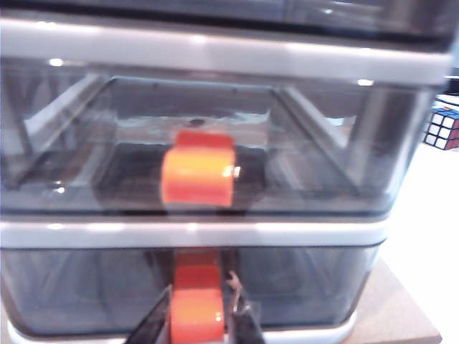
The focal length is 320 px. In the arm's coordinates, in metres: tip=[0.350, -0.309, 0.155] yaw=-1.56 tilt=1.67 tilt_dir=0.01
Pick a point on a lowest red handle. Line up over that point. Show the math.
Lowest red handle: pixel (197, 314)
Spot straight below the gripper: (203, 303)
Gap right in the image ≈ -0.001 m
Gap up in the image ≈ -0.002 m
Image right, in the arm's axes = (cos(yaw), sin(yaw)) = (cos(-1.56), sin(-1.56)) = (0.011, -1.000)
Image up, in the arm's axes = (-sin(yaw), cos(yaw)) = (1.000, 0.011)
Move = gap right · image right + gap up · image up = -0.001 · (0.011, -1.000) + (-0.002) · (1.000, 0.011) = (-0.002, 0.001) m
Goal = tip + move = (0.350, -0.309) + (-0.002, 0.001) = (0.348, -0.308) m
Distance to move = √((-0.002)² + 0.001²) = 0.002 m
Lined up to begin with (within 0.02 m)? 0.002 < 0.02, so yes
